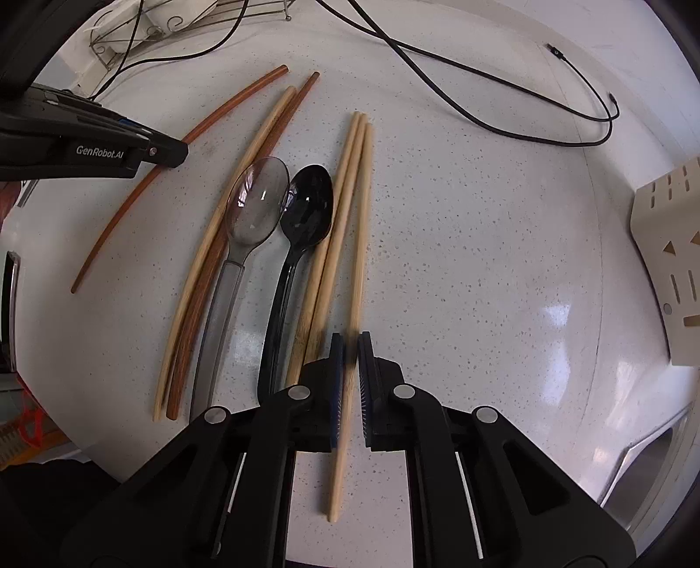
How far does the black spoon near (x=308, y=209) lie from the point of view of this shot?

approx. 12.9 centimetres

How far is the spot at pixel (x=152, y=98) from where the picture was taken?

approx. 16.2 centimetres

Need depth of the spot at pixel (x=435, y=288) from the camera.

approx. 13.5 centimetres

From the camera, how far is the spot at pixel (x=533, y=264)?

approx. 13.6 centimetres

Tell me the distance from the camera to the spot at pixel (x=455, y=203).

approx. 14.2 centimetres

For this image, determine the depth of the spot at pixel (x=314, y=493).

approx. 11.8 centimetres

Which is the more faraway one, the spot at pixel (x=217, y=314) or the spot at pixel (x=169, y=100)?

the spot at pixel (x=169, y=100)

